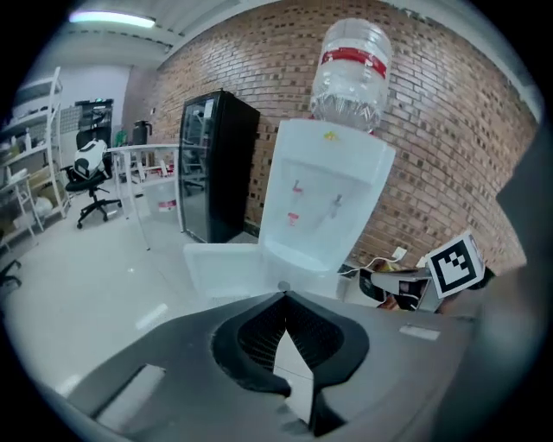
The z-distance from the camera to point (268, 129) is 80.6 cm.
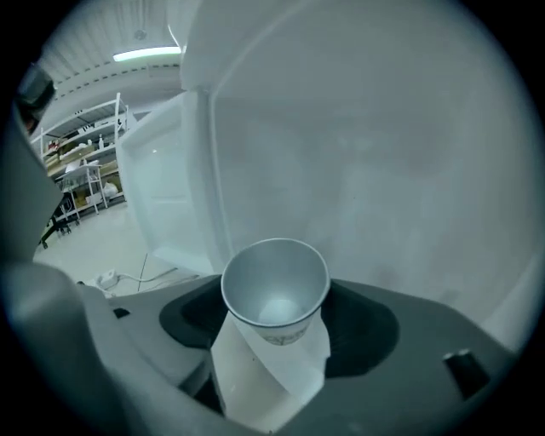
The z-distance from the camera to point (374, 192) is 15.6 cm.
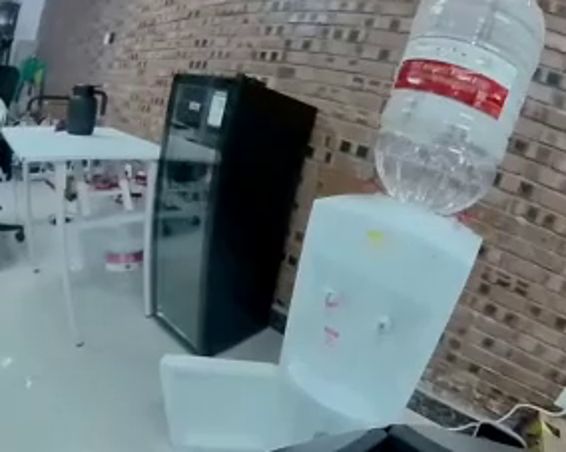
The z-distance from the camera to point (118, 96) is 228.2 cm.
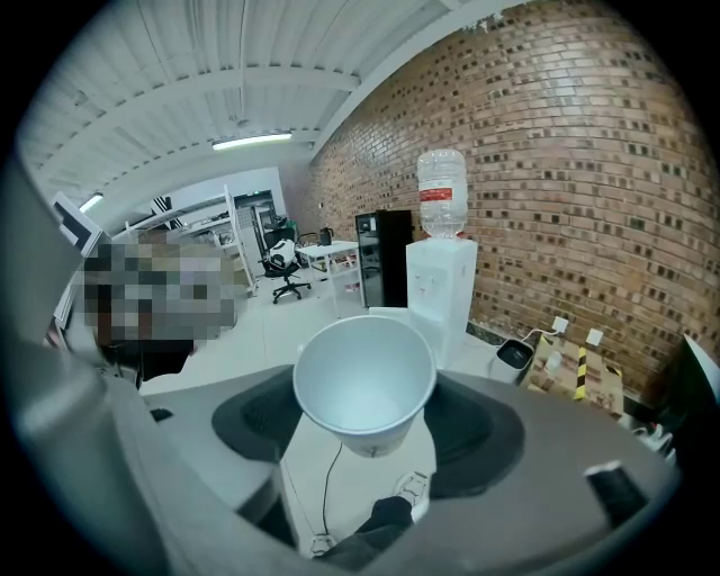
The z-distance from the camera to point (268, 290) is 280.7 cm.
